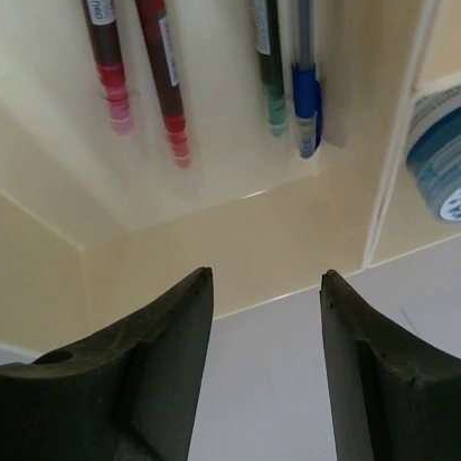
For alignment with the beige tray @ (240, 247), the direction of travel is left.
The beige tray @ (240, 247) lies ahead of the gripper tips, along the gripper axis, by 7.5 cm.
